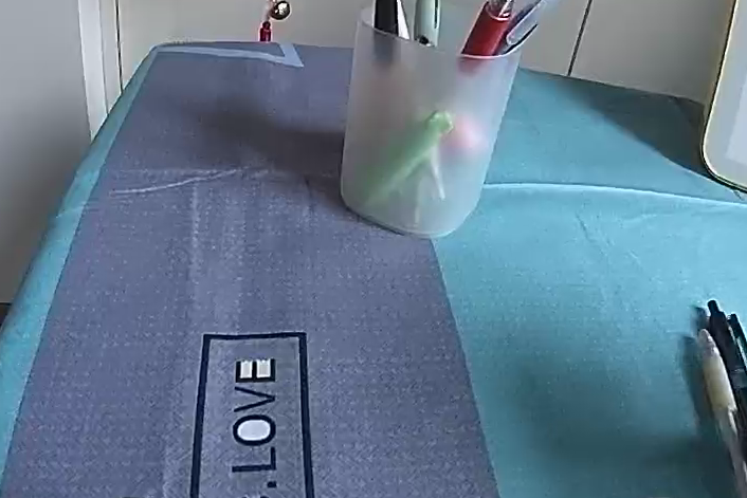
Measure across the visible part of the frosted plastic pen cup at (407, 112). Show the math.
Actual size ~ 6.9 cm
Opposite edges: (350, 95), (496, 139)
Apparent size = sqrt((496 - 350)**2 + (139 - 95)**2) = 152 px
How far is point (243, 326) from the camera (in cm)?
24.7
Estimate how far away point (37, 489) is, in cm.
18.0
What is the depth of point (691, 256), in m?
0.335
